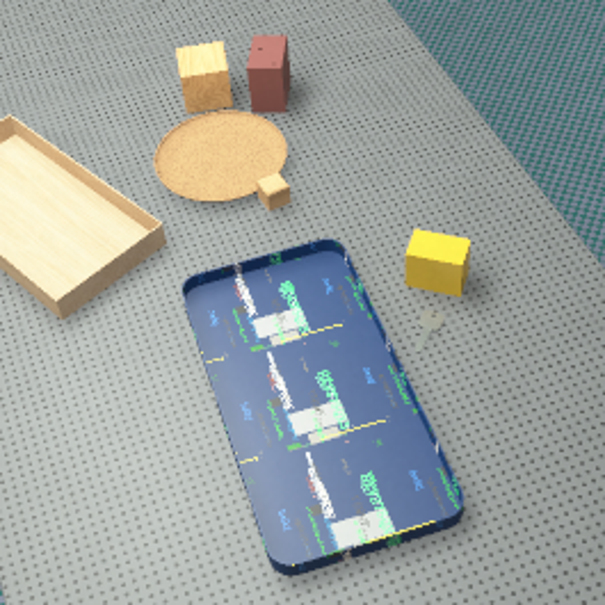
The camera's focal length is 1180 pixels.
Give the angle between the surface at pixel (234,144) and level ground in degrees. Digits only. 0
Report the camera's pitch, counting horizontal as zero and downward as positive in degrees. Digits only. 49
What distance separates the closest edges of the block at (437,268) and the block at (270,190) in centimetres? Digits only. 16.9
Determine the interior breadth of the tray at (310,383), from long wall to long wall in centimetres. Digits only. 18.3
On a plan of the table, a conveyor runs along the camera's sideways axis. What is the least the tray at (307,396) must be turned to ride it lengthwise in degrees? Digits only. 72
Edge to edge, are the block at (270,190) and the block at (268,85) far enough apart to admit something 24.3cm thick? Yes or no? no
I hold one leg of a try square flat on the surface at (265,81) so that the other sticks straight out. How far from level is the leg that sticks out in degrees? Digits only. 1
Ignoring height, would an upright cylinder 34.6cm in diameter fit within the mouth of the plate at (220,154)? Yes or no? no
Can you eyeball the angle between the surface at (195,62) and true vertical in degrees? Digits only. 89
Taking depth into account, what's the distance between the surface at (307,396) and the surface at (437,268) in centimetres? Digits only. 19.6
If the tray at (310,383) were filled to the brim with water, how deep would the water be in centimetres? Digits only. 1.9
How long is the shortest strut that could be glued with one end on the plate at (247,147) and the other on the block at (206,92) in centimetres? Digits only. 1.8
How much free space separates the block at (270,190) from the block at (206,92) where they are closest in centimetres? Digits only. 16.8
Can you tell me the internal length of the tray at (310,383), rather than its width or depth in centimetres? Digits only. 36.6
